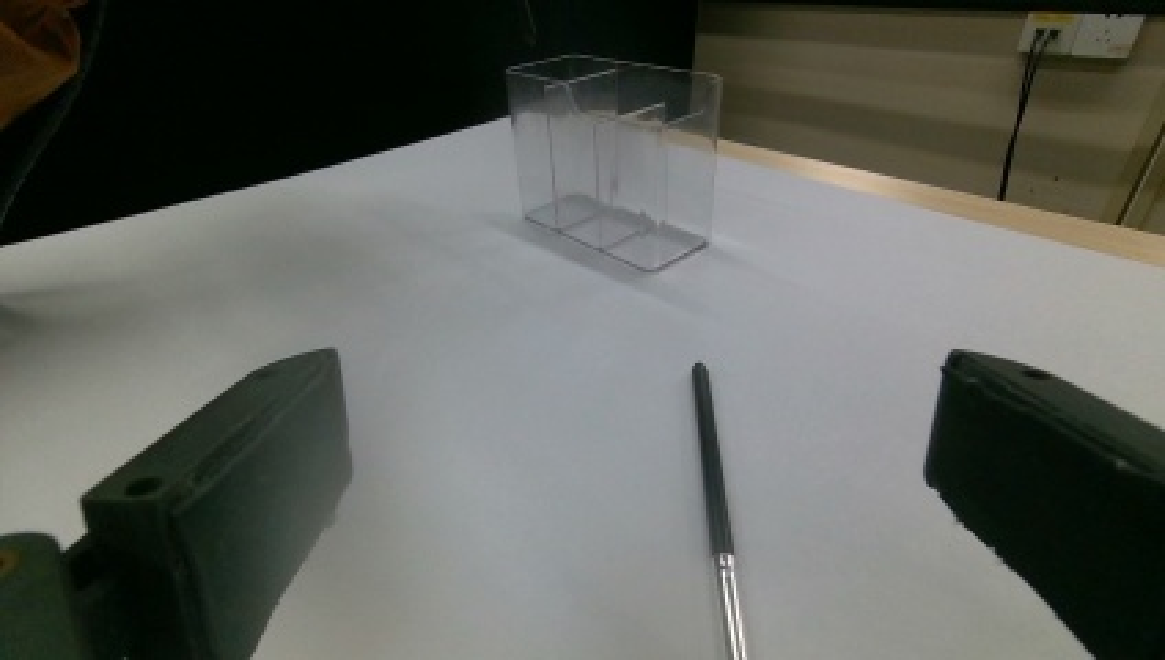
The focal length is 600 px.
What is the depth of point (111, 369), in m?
0.301
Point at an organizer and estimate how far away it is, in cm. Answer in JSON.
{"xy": [616, 119], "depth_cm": 31.6}
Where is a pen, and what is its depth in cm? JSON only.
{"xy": [704, 419], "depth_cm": 24.1}
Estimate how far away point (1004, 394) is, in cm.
7.5
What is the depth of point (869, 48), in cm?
132.3
